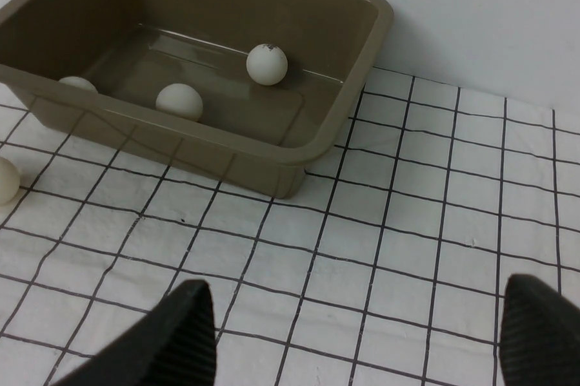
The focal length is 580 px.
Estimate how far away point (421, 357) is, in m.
0.414
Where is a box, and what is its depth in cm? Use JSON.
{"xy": [145, 17], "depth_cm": 63.0}
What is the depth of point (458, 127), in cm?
57.5
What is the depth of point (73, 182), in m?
0.490
